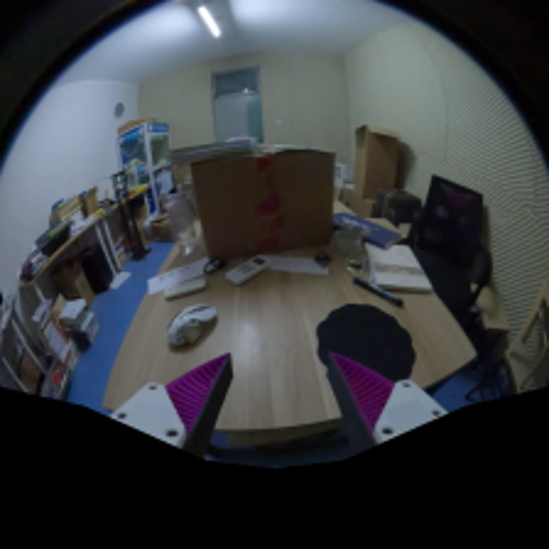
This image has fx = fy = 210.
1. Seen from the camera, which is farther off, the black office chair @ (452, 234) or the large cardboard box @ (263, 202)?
black office chair
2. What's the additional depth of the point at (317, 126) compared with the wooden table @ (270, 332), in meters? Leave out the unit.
2.67
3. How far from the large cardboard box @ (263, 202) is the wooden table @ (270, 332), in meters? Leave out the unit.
0.36
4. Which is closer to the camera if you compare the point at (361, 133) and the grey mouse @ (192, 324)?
grey mouse @ (192, 324)
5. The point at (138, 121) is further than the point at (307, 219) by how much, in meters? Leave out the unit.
1.48
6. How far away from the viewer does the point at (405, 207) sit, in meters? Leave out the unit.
1.62
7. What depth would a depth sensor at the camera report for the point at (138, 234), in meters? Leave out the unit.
2.36
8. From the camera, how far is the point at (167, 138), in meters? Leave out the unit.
2.96
